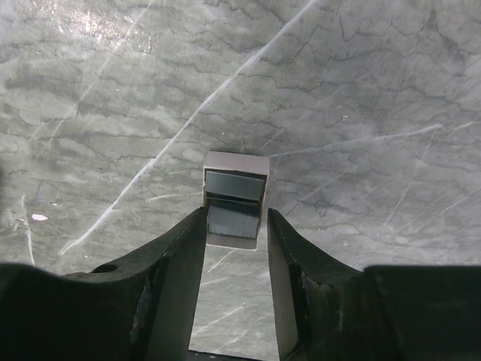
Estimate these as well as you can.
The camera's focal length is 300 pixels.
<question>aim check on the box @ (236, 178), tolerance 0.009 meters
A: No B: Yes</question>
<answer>A</answer>
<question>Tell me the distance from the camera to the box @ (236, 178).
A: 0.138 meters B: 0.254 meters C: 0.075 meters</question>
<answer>A</answer>
